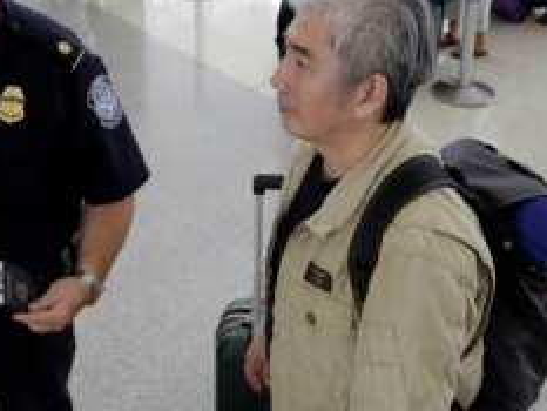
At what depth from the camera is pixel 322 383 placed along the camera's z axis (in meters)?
1.57

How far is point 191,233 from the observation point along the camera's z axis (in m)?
3.78

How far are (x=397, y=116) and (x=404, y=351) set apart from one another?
0.38 metres

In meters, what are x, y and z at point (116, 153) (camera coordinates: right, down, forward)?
(-0.31, -0.10, 1.79)

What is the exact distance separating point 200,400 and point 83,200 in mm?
1166

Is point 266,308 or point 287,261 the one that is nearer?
point 287,261

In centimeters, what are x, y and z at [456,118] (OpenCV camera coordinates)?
(100, -48, 500)

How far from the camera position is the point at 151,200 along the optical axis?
4.00 m

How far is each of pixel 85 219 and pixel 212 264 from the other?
5.54 feet

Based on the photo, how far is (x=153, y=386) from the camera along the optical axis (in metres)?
2.94

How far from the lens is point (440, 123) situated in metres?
4.92

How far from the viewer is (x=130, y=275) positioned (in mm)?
3490

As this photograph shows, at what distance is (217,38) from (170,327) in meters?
3.19

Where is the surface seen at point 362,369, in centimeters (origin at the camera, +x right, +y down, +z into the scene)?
(14, 25, 139)

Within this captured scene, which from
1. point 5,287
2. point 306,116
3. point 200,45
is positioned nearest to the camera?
point 306,116

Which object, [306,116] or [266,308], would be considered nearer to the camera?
[306,116]

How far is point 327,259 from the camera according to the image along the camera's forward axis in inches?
58.5

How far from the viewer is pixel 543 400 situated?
9.67ft

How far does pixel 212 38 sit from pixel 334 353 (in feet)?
15.5

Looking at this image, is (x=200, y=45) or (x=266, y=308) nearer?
(x=266, y=308)

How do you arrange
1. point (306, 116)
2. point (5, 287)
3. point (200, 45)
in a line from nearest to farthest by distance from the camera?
point (306, 116)
point (5, 287)
point (200, 45)

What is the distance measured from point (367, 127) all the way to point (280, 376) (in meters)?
0.51

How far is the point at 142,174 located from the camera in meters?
1.87
